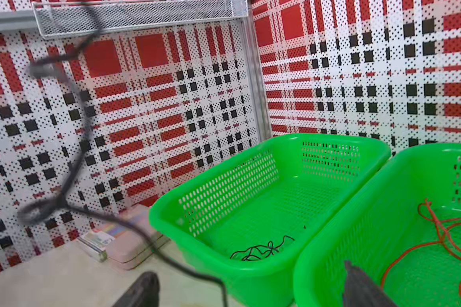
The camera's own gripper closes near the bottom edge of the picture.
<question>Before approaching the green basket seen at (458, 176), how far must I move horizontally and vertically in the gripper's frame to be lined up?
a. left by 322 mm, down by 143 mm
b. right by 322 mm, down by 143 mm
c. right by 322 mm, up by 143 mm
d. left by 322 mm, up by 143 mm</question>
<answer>b</answer>
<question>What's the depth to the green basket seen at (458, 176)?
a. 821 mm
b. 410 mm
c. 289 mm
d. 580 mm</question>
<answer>b</answer>
